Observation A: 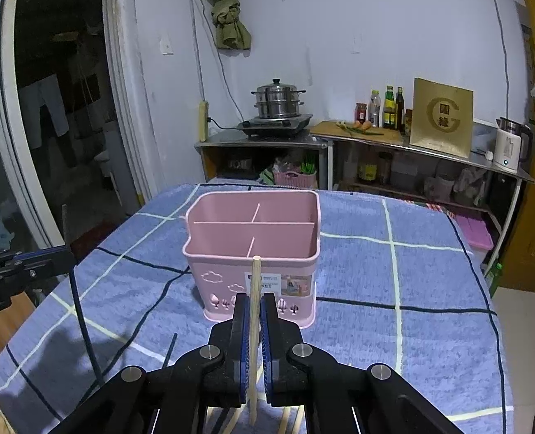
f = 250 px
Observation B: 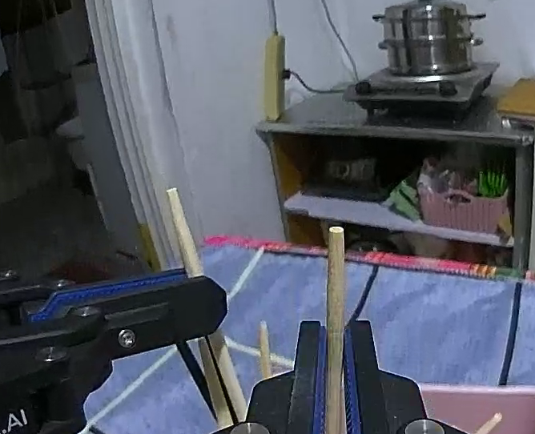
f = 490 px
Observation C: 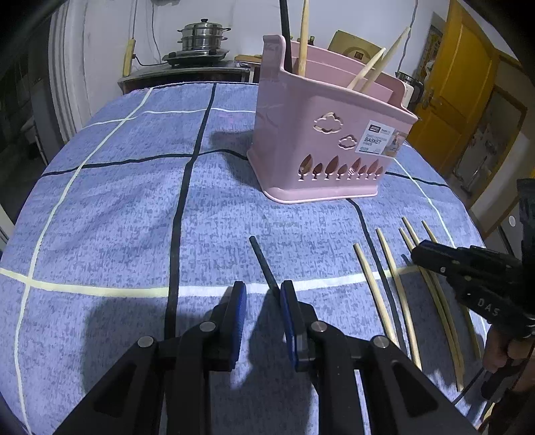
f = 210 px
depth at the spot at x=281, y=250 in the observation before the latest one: 615 mm
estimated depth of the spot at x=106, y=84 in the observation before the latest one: 1237 mm
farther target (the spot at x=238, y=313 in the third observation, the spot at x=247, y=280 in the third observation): the spot at x=247, y=280 in the third observation
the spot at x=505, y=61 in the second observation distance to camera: 1303 mm
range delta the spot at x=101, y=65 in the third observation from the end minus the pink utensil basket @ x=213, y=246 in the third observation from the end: 1651 mm
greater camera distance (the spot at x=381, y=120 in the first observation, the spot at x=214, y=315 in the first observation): the spot at x=381, y=120 in the first observation
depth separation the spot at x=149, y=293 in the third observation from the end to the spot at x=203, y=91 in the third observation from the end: 982 mm
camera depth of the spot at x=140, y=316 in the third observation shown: 103 mm
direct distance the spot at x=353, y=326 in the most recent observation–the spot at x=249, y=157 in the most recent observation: 188 mm
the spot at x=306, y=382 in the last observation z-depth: 97 mm
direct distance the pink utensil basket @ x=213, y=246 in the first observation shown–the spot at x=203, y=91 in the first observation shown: 1325 mm
